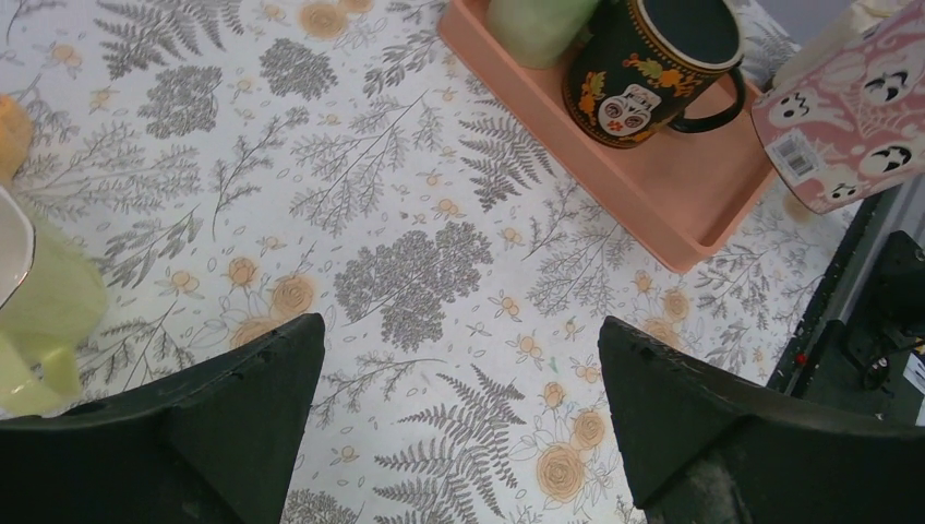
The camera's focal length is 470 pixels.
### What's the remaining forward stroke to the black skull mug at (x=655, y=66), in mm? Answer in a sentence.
The fingertips would draw level with the black skull mug at (x=655, y=66) after a forward move of 261 mm.

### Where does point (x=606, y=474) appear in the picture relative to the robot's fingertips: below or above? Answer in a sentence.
Point (x=606, y=474) appears below the robot's fingertips in the picture.

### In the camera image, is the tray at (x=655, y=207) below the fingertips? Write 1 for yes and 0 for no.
0.

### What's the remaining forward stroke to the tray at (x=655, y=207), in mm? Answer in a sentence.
The fingertips would draw level with the tray at (x=655, y=207) after a forward move of 222 mm.

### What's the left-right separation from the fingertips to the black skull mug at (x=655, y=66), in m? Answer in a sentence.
Lining my fingers up with the black skull mug at (x=655, y=66) takes a sideways move of 0.146 m right.

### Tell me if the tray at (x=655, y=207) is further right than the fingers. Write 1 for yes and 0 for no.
1

